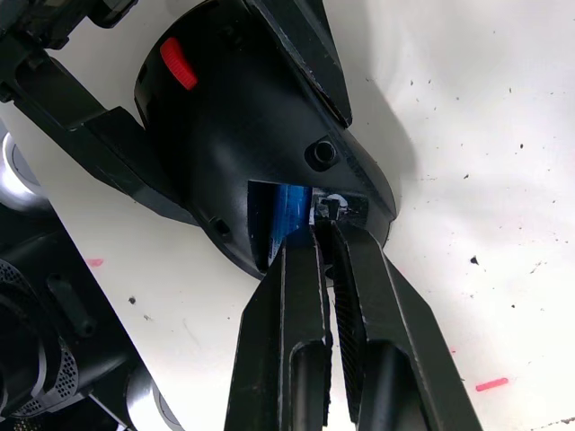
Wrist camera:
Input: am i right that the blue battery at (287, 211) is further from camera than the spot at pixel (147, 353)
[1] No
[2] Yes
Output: 1
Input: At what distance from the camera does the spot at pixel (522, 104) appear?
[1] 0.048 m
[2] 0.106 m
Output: 2
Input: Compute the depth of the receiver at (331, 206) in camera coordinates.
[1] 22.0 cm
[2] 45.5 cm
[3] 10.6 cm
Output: 3
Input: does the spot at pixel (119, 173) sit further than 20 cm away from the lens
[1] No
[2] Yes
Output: 1
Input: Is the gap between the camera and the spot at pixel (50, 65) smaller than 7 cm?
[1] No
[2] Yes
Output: 1
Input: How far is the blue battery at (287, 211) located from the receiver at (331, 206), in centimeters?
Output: 1.4 cm
